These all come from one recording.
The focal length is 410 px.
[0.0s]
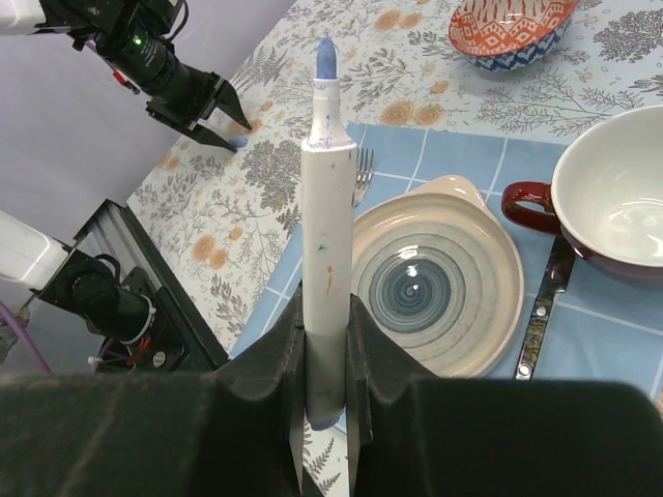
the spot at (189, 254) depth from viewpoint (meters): 0.558
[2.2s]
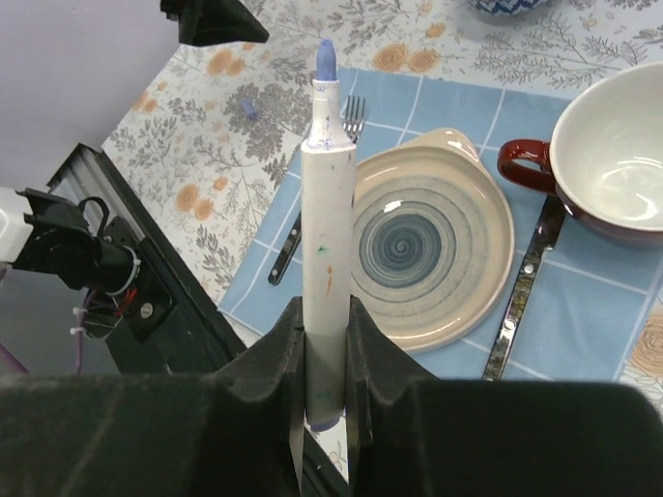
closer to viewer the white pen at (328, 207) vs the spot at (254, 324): white pen at (328, 207)
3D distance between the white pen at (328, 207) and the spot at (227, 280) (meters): 0.381
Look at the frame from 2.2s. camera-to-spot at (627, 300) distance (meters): 0.281
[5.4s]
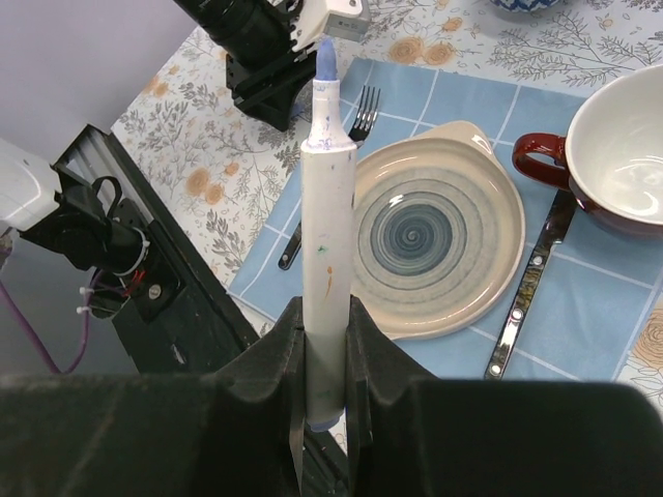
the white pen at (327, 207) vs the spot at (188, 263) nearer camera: white pen at (327, 207)
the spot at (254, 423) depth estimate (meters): 0.048
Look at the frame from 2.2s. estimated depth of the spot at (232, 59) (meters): 0.581
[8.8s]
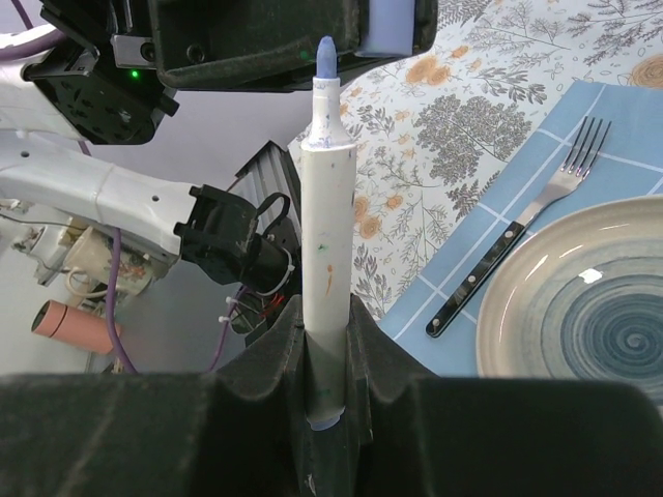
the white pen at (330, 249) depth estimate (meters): 0.098
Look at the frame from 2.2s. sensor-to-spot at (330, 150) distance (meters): 0.088
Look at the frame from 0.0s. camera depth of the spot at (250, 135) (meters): 0.607
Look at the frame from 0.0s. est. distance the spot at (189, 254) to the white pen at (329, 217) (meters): 0.502
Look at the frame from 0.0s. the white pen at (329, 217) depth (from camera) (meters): 0.095
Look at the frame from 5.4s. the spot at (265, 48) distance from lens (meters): 0.380
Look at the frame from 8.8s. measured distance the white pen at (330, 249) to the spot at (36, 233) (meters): 1.426
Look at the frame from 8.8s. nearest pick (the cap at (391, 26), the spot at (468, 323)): cap at (391, 26)
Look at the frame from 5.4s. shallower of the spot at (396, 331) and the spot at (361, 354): spot at (361, 354)
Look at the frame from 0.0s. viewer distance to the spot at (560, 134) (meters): 0.365
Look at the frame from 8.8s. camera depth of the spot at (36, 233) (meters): 1.211
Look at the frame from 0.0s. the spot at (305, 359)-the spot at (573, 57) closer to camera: spot at (305, 359)
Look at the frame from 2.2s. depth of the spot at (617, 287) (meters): 0.286
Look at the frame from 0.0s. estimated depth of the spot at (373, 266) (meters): 0.389
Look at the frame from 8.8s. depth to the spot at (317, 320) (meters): 0.105
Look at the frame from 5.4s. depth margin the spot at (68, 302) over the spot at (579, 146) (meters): 0.301
